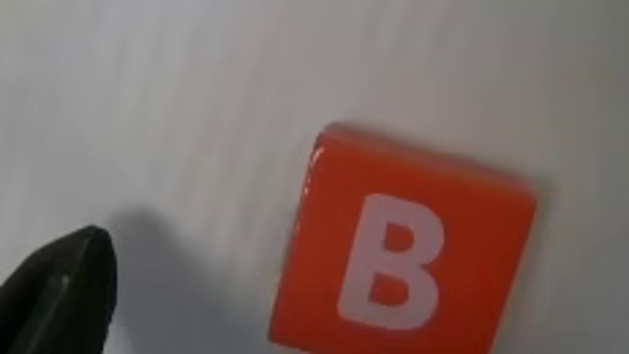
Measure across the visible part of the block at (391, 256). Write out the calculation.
Physical span ≈ 2.9 cm
Edges: (296, 230), (508, 290)
Apparent span = √((508 - 296)² + (290 - 230)²) = 220 px
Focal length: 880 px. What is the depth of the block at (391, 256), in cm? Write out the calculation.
Distance = focal length × physical span / apparent span = 880 × 2.9 / 220 = 11.6 cm
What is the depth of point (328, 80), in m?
0.123
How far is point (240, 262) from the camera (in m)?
0.131
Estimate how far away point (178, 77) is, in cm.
12.3
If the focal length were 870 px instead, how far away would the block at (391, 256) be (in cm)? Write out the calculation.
Distance = focal length × physical span / apparent span = 870 × 2.9 / 220 = 11.5 cm
